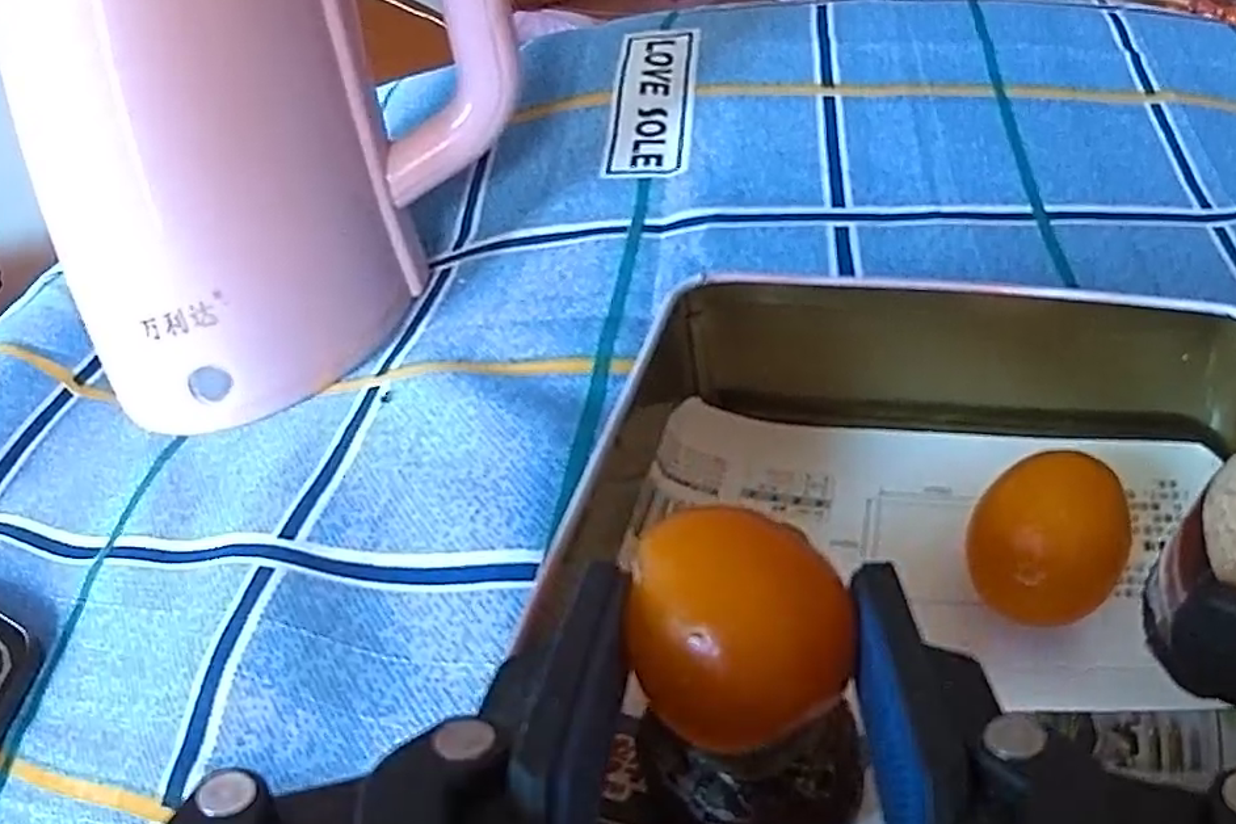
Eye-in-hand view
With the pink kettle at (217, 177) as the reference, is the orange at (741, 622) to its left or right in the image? Right
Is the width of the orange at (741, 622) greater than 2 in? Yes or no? No
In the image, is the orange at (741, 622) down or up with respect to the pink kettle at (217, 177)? Down
